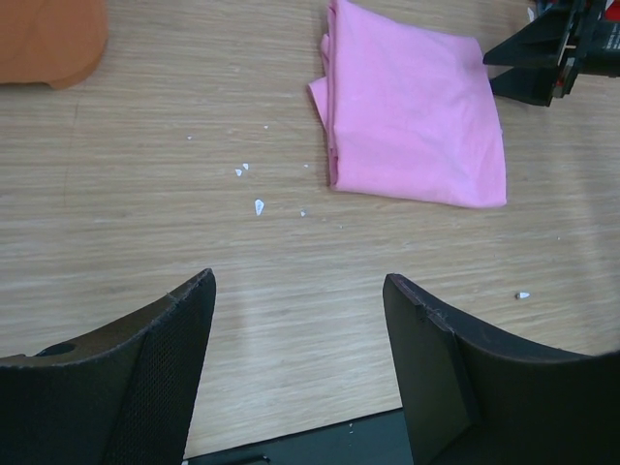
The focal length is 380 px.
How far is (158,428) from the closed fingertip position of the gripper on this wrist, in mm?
74

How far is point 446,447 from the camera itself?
88 millimetres

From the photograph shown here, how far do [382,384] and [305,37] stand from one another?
0.401 m

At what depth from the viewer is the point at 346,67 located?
0.413 m

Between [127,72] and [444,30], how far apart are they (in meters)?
0.410

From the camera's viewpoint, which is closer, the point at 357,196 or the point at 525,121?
the point at 357,196

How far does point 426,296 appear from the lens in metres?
0.116

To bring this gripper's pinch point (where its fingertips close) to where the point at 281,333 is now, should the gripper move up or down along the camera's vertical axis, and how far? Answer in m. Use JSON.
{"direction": "down", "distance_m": 0.079}

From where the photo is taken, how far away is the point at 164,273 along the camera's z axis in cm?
35.1

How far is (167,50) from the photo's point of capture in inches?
15.48

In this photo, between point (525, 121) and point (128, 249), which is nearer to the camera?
point (128, 249)

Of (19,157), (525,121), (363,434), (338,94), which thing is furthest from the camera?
(525,121)

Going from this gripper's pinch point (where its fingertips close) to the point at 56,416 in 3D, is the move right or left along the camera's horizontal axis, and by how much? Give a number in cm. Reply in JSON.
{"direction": "left", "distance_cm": 3.4}

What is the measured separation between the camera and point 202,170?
38.1 cm

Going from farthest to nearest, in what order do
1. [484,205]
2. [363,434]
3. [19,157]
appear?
[484,205] → [363,434] → [19,157]

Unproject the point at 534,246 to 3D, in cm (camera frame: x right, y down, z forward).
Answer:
(29.1, 1.6, 49.2)

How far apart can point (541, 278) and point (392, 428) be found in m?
0.274

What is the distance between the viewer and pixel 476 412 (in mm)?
73

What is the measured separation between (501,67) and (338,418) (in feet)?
1.665

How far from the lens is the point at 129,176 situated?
0.358 metres

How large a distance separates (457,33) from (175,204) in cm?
44.9

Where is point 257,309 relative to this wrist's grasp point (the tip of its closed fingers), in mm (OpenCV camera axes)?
(-49, 55, 222)

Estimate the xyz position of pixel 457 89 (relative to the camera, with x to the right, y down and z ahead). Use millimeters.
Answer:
(181, -179, 466)

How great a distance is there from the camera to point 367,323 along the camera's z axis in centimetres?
40.3

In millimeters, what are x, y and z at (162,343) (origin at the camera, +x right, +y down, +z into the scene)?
(-36, 26, 92)

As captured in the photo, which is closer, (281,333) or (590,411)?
(590,411)

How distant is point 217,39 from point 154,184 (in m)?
0.180
